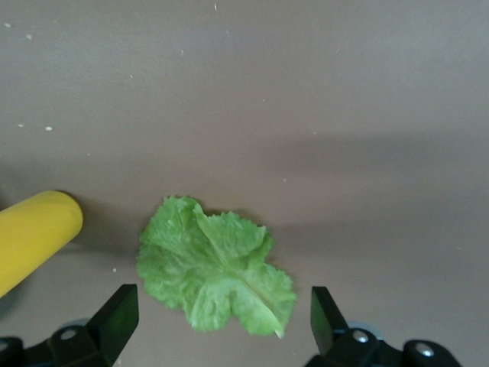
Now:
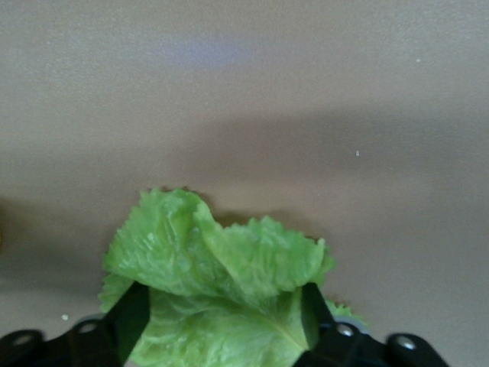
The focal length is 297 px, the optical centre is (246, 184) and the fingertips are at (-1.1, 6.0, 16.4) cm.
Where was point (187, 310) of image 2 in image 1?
[187, 265]
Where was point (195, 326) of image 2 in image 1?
[191, 276]
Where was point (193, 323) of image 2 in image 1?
[190, 274]
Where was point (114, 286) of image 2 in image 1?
[145, 251]
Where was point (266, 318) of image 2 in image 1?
[233, 271]
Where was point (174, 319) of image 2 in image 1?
[180, 271]
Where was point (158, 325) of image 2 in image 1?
[170, 274]
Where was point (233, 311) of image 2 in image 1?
[214, 267]
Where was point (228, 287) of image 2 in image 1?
[211, 253]
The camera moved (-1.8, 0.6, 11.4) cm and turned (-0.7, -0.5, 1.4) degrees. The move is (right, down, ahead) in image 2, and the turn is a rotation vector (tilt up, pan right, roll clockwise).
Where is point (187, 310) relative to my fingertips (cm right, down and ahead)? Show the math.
Match in image 1: (187, 265)
Lens distortion: small
Corrected for the turn = (187, 265) rotated by (0.7, 0.5, -1.4) degrees = (192, 262)
Disparity in y = 262 - 310 = -48 px
Pixels from centre = 262 - 184 = 78 px
Depth = (focal length · move down - pixels from centre · move ahead) / disparity = (297 · 0.6 - 78 · 11.4) / (-48) = (178.2 - 889.2) / (-48) = -711 / (-48) = 14.8 cm
Right of the camera = (x - centre x) · depth / focal length = (187 - 246) · 14.8 / 297 = -2.9 cm
Down from the camera = (y - centre y) · depth / focal length = (310 - 184) · 14.8 / 297 = 6.3 cm
Offset = (right, down, depth) - fingertips = (-2.9, 6.3, 14.8) - (-1.1, 6.0, 16.4) = (-1.8, 0.3, -1.6) cm
Between the fingers? yes
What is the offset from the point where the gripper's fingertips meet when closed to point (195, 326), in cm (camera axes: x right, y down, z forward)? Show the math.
Match in image 1: (191, 276)
Lens distortion: small
Corrected for the turn = (191, 276) rotated by (0.7, 0.5, -1.4) degrees = (196, 273)
Disparity in y = 273 - 326 = -53 px
Pixels from centre = 273 - 184 = 89 px
Depth = (focal length · move down - pixels from centre · move ahead) / disparity = (297 · 0.6 - 89 · 11.4) / (-53) = (178.2 - 1014.6) / (-53) = -836.4 / (-53) = 15.8 cm
Right of the camera = (x - centre x) · depth / focal length = (195 - 246) · 15.8 / 297 = -2.7 cm
Down from the camera = (y - centre y) · depth / focal length = (326 - 184) · 15.8 / 297 = 7.6 cm
Offset = (right, down, depth) - fingertips = (-2.7, 7.6, 15.8) - (-1.1, 6.0, 16.4) = (-1.6, 1.6, -0.6) cm
Between the fingers? maybe
